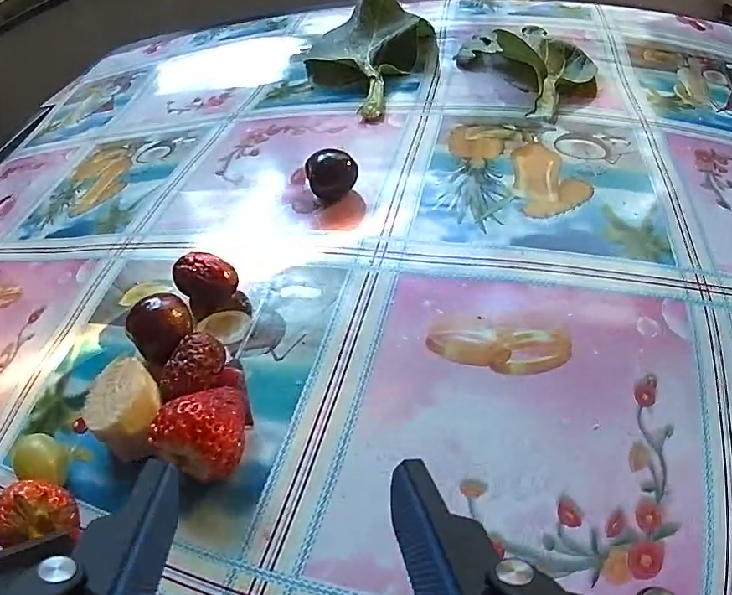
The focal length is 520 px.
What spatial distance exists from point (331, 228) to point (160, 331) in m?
0.093

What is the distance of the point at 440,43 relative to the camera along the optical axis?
0.378m

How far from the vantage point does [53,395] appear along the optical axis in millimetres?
191

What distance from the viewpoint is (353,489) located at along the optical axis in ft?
0.489

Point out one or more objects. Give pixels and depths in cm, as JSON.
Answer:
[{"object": "lone dark fruit", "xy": [331, 174], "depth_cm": 24.1}, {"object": "patterned tablecloth", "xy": [538, 380], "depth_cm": 16.7}]

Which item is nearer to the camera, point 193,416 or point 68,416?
point 193,416

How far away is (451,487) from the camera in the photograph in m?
0.145

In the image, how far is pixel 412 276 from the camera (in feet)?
0.685

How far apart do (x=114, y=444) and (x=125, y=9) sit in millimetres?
1413

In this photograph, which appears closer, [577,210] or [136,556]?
[136,556]

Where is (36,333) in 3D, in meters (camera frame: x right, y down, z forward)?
(-0.166, 0.016, 0.223)

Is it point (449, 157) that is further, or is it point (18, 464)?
point (449, 157)

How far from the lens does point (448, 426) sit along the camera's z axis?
0.160m

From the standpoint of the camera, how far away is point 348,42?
39.7 centimetres

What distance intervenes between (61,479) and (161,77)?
1.402ft

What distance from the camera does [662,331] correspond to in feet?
0.565

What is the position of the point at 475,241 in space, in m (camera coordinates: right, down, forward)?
(0.047, -0.024, 0.218)

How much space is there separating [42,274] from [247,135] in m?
0.160
